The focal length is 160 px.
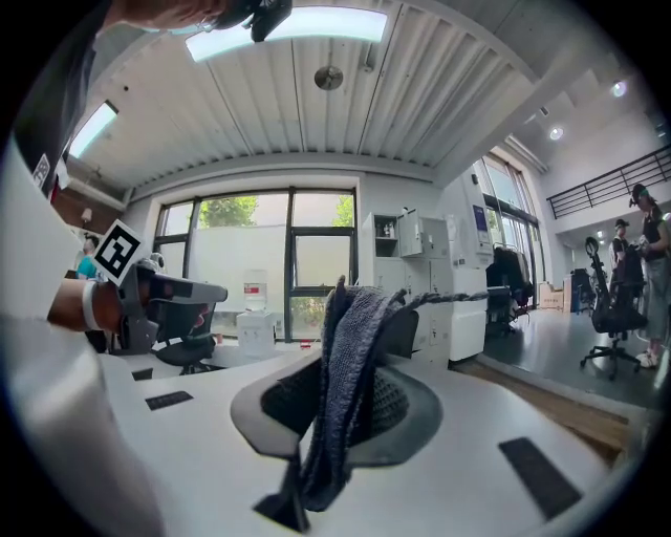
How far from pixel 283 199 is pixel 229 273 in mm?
1385

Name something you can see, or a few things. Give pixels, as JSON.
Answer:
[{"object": "cloth", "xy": [343, 388]}]

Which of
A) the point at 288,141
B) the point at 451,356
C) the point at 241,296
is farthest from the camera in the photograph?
the point at 241,296

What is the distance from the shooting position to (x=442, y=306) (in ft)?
5.00

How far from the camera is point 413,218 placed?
4.563 ft

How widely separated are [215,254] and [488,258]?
4.55 metres

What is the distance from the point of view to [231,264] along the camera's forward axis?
209.4cm

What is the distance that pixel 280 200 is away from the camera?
2.25m

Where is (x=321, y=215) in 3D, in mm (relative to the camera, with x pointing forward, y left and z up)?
(2320, 306, 811)

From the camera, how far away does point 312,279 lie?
7.424ft

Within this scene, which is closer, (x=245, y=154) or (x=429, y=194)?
(x=245, y=154)

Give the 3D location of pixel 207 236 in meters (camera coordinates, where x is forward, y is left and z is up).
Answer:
(2.097, 2.174, 0.529)

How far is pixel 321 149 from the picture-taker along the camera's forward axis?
188.1cm

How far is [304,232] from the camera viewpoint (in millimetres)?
2190

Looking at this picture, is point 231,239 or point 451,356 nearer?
point 451,356

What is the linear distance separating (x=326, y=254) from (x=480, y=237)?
2.68 metres

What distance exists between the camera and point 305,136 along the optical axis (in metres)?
1.66

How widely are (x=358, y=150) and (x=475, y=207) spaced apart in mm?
2314
